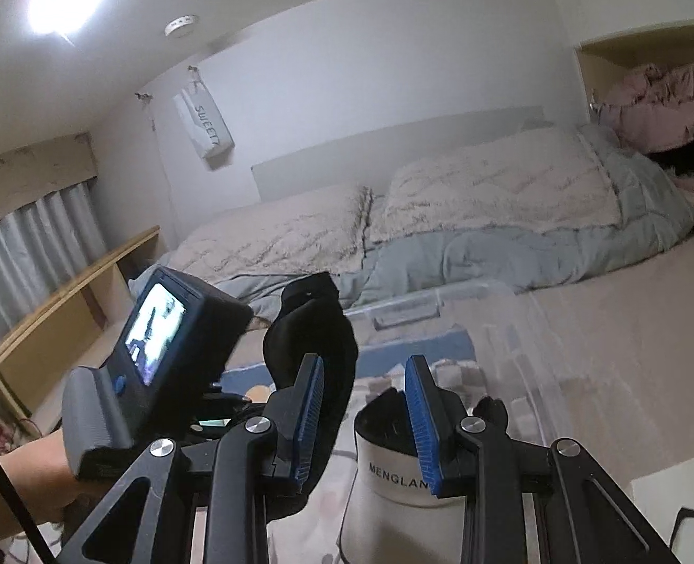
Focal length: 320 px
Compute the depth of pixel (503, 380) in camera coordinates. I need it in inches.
Pixel (503, 380) sits about 18.8 in away.
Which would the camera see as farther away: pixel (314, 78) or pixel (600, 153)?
It's pixel (314, 78).
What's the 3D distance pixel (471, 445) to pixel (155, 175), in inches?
Around 61.5 in, point to point.
